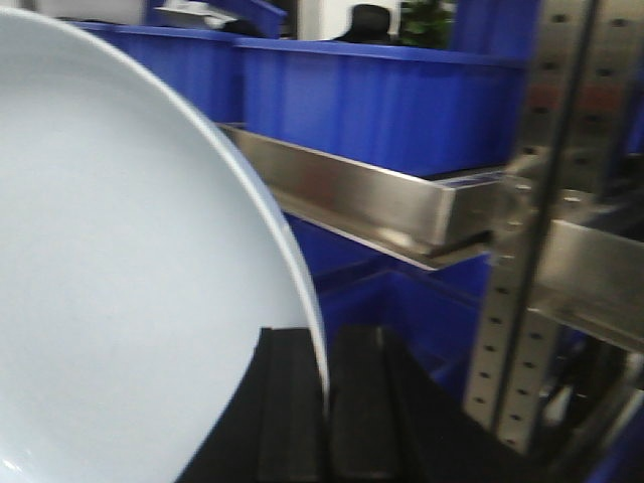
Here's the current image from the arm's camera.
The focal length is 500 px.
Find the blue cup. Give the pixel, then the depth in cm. No blue cup in view, so I can't say.
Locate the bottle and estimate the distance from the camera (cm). I don't see the bottle anywhere in the frame.
